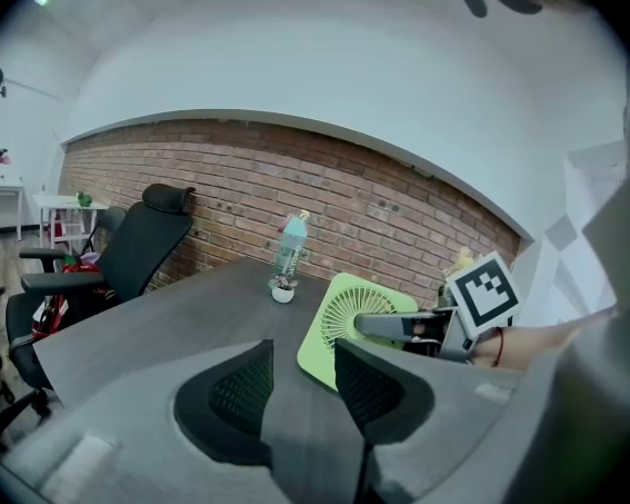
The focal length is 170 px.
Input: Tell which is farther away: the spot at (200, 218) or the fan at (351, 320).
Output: It's the spot at (200, 218).
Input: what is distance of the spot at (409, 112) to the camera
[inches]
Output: I'd estimate 23.2 in.
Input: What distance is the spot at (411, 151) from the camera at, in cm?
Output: Estimated at 61.5 cm.
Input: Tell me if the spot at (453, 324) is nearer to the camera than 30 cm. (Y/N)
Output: Y.
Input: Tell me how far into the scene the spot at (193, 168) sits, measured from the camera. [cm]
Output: The camera is 77.5 cm from the spot at (193, 168).
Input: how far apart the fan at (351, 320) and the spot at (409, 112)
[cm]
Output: They're about 90.6 cm apart.
